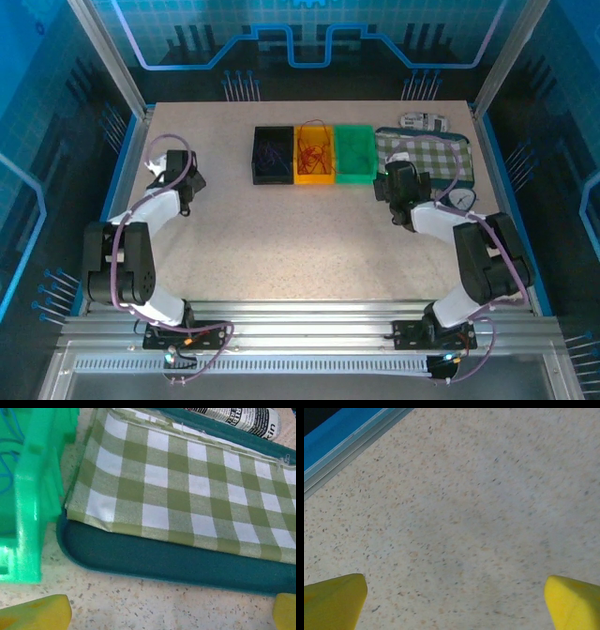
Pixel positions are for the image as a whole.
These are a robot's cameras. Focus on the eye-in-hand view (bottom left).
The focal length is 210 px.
- Euclidean distance to the teal tray @ column 173, row 563 from fingertips: 0.087 m
- finger-to-green bin @ column 31, row 506 gap: 0.083 m
- distance camera to the printed tube @ column 235, row 414: 0.264 m
- the printed tube @ column 235, row 414 L/R of the gripper: right
- gap fingertips the green-and-white checked cloth @ column 209, row 506: 0.141 m
